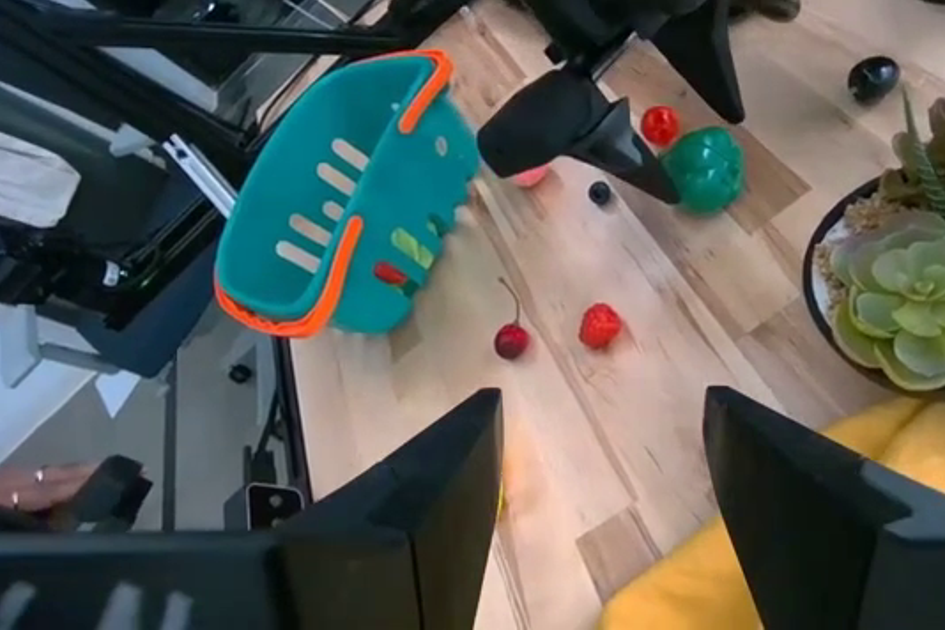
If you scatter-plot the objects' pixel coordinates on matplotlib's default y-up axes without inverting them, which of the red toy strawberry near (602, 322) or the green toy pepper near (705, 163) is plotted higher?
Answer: the red toy strawberry
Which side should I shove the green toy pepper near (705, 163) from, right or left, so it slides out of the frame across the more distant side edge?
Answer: right
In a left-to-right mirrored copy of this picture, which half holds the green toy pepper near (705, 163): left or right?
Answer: left
